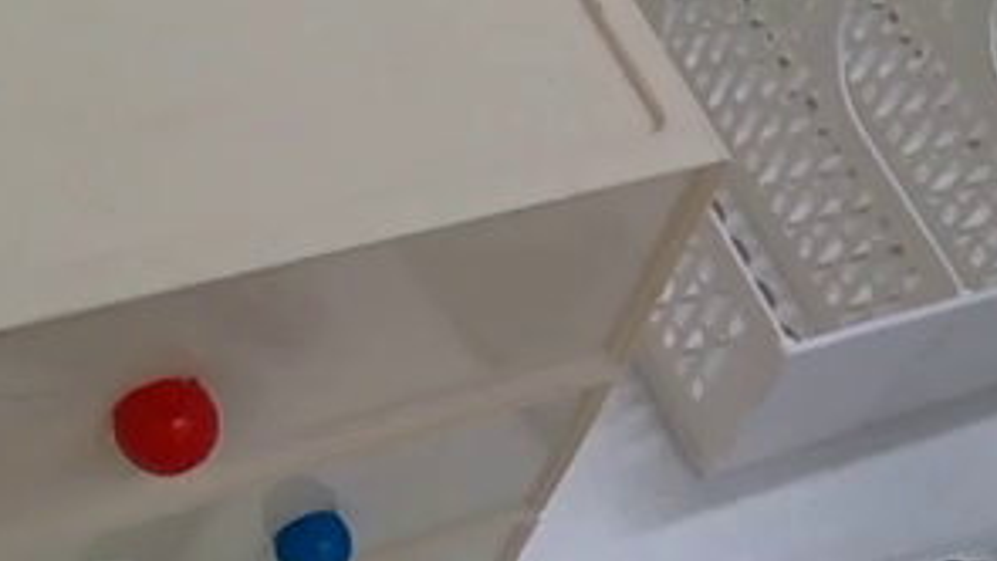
**Drag the red knob at (163, 427) horizontally toward the nearest side edge of the frame. Which of its sides is at the back, left or right?**
Right

**Would the NumPy slice img[:, img.shape[1] // 2:] include the red knob at (163, 427)?**
No

